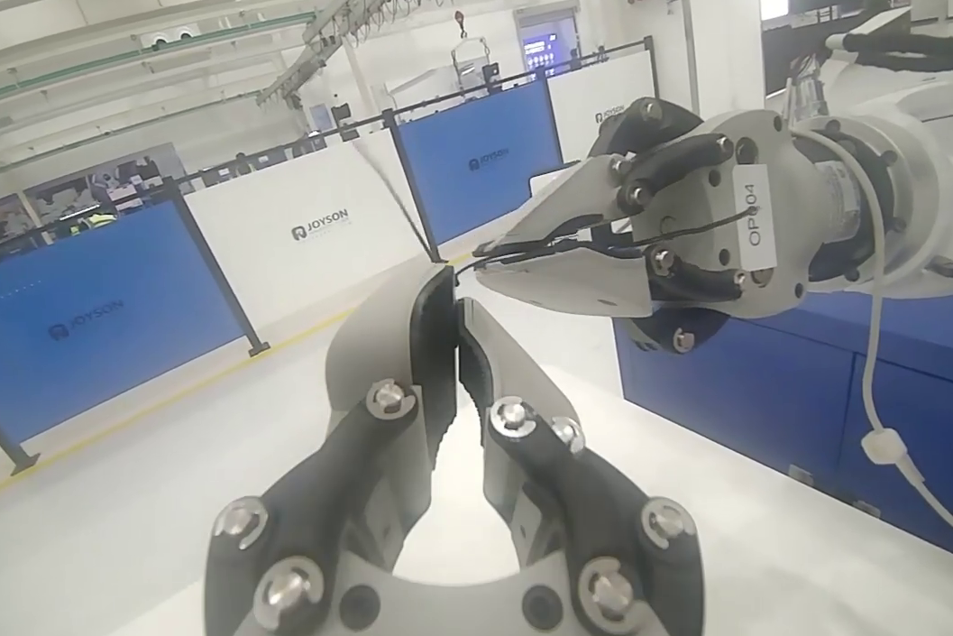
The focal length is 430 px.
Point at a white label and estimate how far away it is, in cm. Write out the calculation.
Position in the image: (754, 206)
Endpoints: (750, 164), (759, 270)
Size in pixels = √((759 − 750)² + (270 − 164)²) = 106 px
Real size ≈ 4.4 cm
Distance from the camera = focal length × real size / size in pixels = 430 × 4.4 / 106 = 17.8 cm
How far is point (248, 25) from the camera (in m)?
5.526
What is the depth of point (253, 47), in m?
5.892
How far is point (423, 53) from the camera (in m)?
6.020
